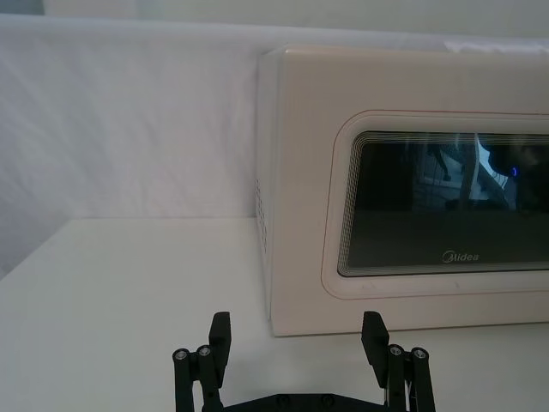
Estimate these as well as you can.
viewer distance to point [276, 25] ... 56.4 cm
how much farther point [7, 123] is than point [513, 393] ... 22.2 cm
point [509, 154] z distance from camera ... 26.3 cm
point [214, 172] depth estimate ... 56.0 cm
point [509, 182] z-depth ... 27.5 cm
